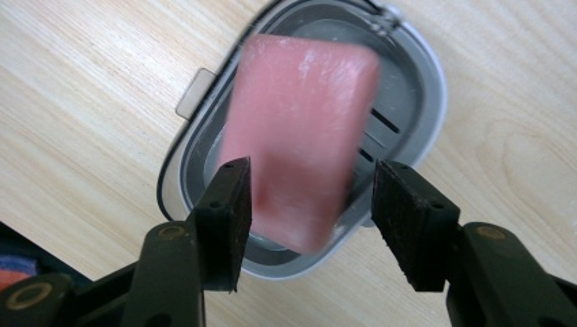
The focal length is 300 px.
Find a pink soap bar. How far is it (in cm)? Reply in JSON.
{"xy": [306, 81], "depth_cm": 11.2}
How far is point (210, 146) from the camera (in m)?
0.147
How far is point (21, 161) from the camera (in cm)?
19.5
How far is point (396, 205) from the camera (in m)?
0.086
